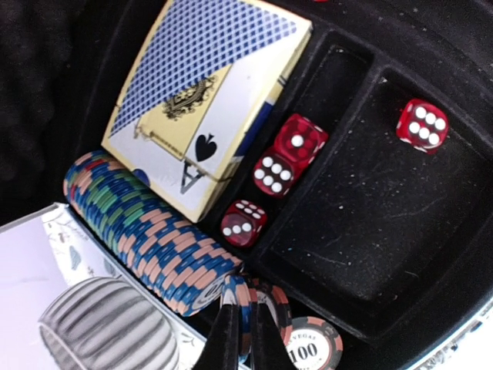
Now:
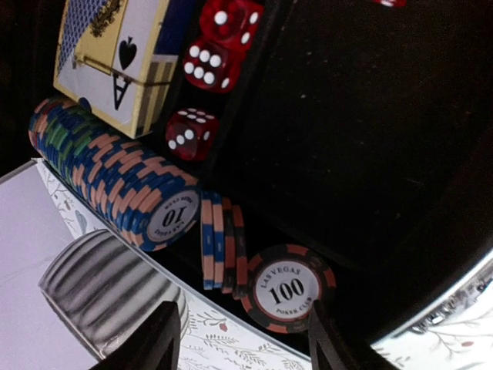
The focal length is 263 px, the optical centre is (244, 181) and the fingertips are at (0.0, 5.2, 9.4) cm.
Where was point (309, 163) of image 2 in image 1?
[335, 257]
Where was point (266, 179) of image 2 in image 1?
[295, 265]
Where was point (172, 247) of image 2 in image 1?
[202, 312]
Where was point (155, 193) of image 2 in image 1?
[210, 273]
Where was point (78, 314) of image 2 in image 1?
[89, 358]
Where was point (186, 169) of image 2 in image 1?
[234, 253]
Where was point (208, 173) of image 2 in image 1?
[257, 259]
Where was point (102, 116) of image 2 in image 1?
[163, 194]
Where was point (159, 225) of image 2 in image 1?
[202, 296]
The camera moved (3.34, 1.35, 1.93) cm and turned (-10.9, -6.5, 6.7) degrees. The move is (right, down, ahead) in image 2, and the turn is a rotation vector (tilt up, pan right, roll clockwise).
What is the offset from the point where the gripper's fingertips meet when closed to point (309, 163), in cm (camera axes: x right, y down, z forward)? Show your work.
In image 1: (335, 257)
Lens distortion: too large to triangulate
Depth by eye ≈ 9.0 cm
Right of the camera = (x − centre x) × depth / focal length = (309 − 244) × 9.0 / 263 = 2.2 cm
Down from the camera = (y − centre y) × depth / focal length = (163 − 181) × 9.0 / 263 = -0.6 cm
Offset = (right, down, depth) − fingertips = (2.2, -0.6, 9.0) − (0.0, 5.2, 9.4) = (2.2, -5.8, -0.4) cm
Between the fingers? no
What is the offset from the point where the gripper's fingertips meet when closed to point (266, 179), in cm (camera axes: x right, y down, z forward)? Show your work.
In image 1: (295, 265)
Lens distortion: small
Corrected for the turn = (295, 265) rotated by (10.9, 6.5, -6.7) degrees = (331, 206)
Disparity in x = 331 − 266 = 65 px
Pixels from centre = 331 − 244 = 87 px
Depth = (focal length × move right − pixels from centre × move ahead) / disparity = (263 × 3.34 − 87 × 1.93) / 65 = (878.42 − 167.91) / 65 = 710.51 / 65 = 10.9 cm
Right of the camera = (x − centre x) × depth / focal length = (266 − 244) × 10.9 / 263 = 0.9 cm
Down from the camera = (y − centre y) × depth / focal length = (179 − 181) × 10.9 / 263 = -0.1 cm
Offset = (right, down, depth) − fingertips = (0.9, -0.1, 10.9) − (0.0, 5.2, 9.4) = (0.9, -5.3, 1.5) cm
Between the fingers? no
